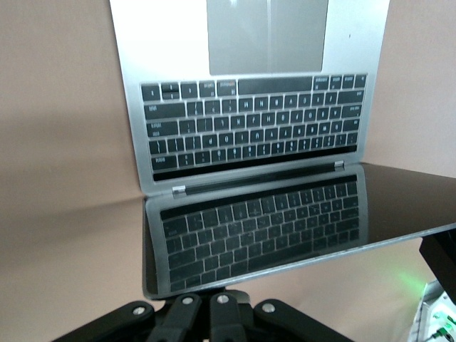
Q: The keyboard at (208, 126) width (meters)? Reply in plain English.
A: The physical width of the keyboard at (208, 126) comes out to 0.100 meters.
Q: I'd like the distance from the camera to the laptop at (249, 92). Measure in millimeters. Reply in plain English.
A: The laptop at (249, 92) has a depth from the camera of 303 millimeters.
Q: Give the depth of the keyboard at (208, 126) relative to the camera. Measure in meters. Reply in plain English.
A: In camera coordinates, the keyboard at (208, 126) has a depth of 0.301 meters.
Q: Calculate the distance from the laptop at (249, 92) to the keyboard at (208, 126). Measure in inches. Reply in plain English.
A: The laptop at (249, 92) and the keyboard at (208, 126) sit about 2.3 inches from each other.
